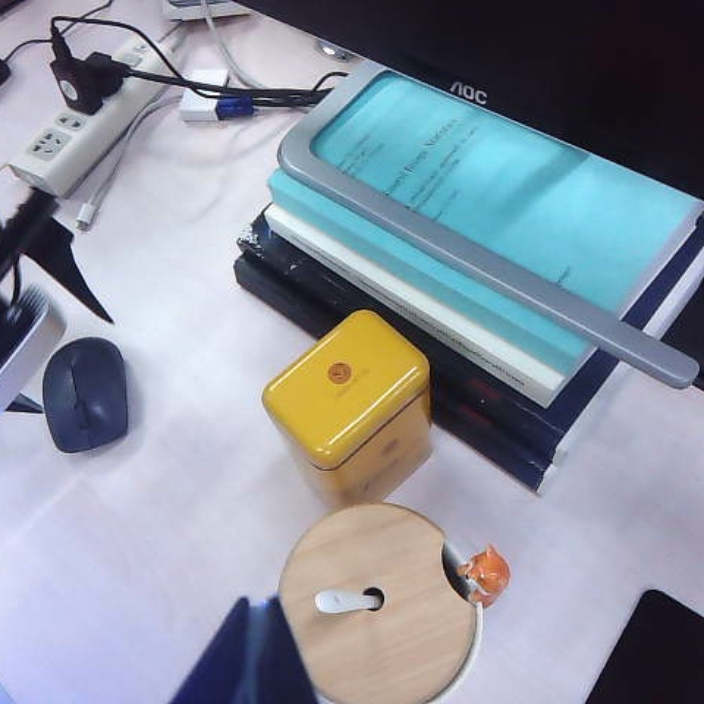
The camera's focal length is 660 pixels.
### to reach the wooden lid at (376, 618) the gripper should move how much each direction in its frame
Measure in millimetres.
35 millimeters to the right / 218 millimeters down / 161 millimeters forward

